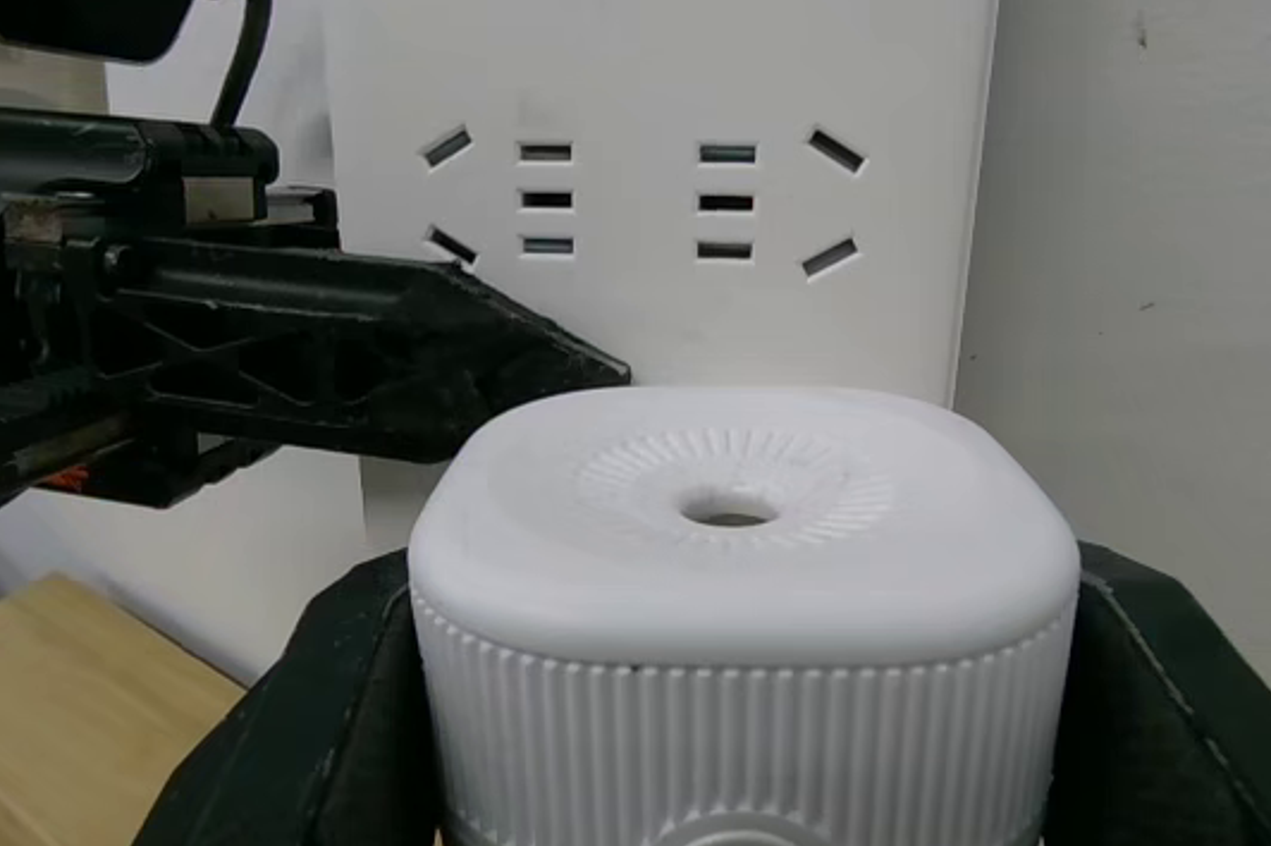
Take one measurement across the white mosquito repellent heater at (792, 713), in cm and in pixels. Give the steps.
Real span ~ 4.9 cm
Opposite edges: (431, 713), (1059, 713)
Span in pixels = 1059 - 431 = 628 px
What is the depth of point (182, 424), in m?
0.13
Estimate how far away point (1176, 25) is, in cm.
12.9
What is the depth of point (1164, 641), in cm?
7.0
